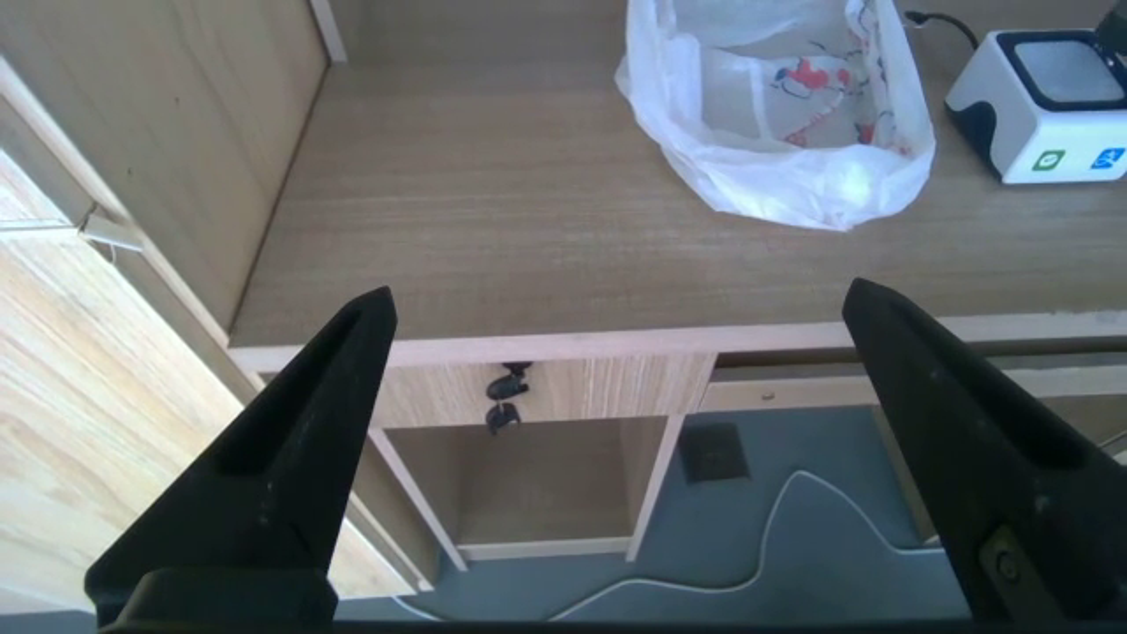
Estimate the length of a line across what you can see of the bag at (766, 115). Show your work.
True size: about 21.9 cm
Edges: (634, 115), (928, 115)
Size in pixels = 928 - 634 = 294 px
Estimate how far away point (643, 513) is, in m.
0.756
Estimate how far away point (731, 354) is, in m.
0.453
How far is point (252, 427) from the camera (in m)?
0.084
